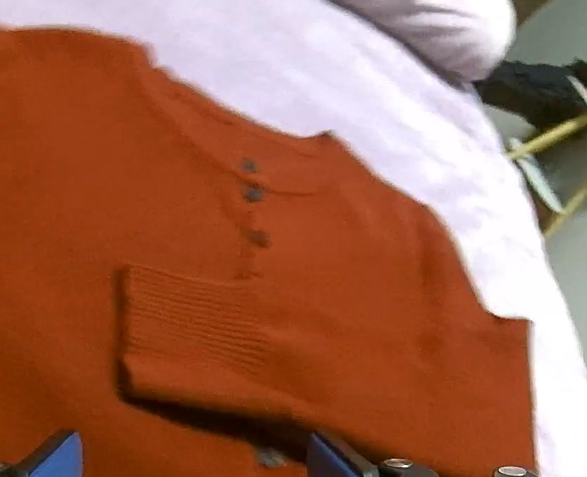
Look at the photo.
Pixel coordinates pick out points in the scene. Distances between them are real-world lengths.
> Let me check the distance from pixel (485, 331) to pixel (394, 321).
4.5 inches
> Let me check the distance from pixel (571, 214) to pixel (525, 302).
74.9 inches
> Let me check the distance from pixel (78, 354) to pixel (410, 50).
32.4 inches
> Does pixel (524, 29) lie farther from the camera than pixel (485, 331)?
yes
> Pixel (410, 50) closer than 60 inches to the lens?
yes
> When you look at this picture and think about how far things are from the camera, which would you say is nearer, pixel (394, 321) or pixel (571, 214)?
pixel (394, 321)
